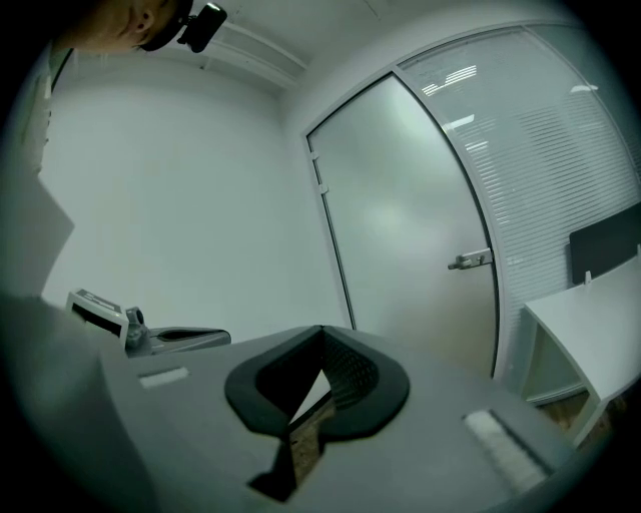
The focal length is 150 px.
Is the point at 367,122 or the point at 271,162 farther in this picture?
the point at 271,162

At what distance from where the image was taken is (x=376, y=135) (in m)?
0.773

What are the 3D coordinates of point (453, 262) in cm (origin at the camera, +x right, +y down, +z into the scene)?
(61.7, 4.7, 58.2)

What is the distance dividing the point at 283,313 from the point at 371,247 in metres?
0.713

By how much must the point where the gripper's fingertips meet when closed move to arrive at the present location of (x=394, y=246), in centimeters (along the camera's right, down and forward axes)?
(39.8, -8.1, 67.1)

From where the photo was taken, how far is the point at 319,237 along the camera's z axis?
3.557ft

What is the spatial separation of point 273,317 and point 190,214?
2.705 feet

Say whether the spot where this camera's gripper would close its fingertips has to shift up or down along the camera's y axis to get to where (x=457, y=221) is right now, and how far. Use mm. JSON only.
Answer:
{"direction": "up", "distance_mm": 193}

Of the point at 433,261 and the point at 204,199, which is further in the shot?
the point at 204,199

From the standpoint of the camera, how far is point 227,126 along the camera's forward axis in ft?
3.139

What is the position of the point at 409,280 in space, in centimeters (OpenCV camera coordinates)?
(46.0, 14.9, 73.1)

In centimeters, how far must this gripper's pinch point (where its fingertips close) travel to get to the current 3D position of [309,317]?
108.1

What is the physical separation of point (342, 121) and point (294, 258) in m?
1.101

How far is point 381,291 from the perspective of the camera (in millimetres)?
841

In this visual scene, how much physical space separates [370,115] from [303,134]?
24.76 inches

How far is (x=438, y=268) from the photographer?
2.068 feet

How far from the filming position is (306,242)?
1.177 metres

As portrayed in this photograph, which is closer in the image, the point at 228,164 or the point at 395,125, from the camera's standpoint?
the point at 395,125

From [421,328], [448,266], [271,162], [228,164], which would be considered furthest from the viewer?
[271,162]

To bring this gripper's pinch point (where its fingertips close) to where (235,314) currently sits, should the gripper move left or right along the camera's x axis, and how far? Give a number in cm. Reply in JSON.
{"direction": "left", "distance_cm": 50.0}

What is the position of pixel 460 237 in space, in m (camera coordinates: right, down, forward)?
(0.636, -0.065, 0.553)

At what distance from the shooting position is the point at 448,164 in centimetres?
54.6

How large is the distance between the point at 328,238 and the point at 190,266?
2.857ft

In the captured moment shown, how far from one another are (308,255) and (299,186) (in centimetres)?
58.8

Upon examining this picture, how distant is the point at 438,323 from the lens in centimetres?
62.5

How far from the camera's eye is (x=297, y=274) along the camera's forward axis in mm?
1116

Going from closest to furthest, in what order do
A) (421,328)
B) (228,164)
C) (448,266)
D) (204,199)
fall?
(448,266) → (421,328) → (204,199) → (228,164)
